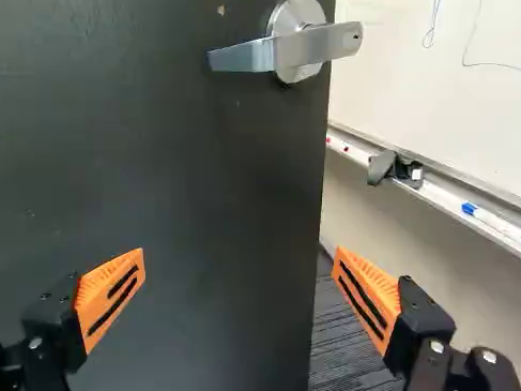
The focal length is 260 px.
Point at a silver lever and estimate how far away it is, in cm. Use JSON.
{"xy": [300, 42], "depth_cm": 19.9}
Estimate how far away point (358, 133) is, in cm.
83.9
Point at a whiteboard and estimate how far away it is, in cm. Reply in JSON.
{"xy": [454, 79], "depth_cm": 54.3}
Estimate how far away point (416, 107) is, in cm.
64.0
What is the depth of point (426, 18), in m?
0.57
